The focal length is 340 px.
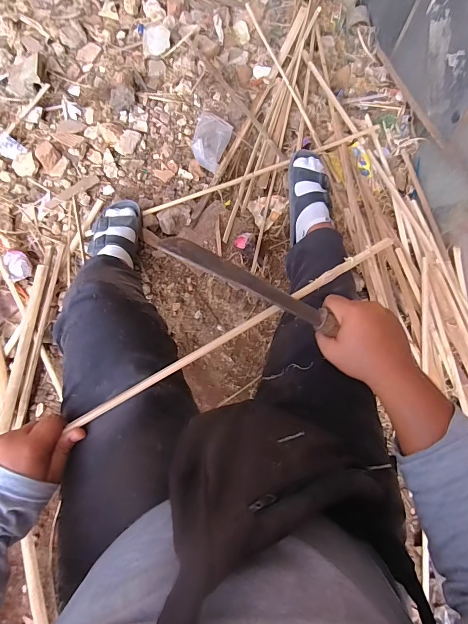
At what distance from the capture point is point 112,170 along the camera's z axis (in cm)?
95.8

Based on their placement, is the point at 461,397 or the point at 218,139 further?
the point at 218,139

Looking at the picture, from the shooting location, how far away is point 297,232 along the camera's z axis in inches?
32.46

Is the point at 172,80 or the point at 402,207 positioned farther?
the point at 172,80

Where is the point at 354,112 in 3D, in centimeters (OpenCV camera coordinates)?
(35.0, -57.7, 96.8)

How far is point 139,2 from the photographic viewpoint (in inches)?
46.08

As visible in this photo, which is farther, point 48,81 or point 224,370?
point 48,81

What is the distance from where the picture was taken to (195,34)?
1.102 m

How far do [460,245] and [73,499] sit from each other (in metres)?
0.915

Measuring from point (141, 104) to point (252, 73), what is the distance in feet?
1.214

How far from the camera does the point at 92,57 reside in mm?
1113

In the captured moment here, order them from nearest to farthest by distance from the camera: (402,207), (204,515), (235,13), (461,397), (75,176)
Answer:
(204,515) < (461,397) < (402,207) < (75,176) < (235,13)

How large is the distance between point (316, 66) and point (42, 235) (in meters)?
0.938

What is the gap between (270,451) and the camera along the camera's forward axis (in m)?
0.346

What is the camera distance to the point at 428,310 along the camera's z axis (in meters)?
0.756

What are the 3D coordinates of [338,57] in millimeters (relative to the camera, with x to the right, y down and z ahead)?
(335, -816, 1073)

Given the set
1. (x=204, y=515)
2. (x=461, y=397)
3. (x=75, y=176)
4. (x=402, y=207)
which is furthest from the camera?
(x=75, y=176)

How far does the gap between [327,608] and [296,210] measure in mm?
739

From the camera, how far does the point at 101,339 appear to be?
40.0 cm

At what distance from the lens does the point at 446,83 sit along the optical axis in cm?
76.2

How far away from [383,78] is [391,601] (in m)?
1.225

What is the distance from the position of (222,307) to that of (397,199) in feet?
1.717

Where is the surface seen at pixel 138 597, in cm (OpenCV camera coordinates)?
(-7.2, 21.6, 25.4)
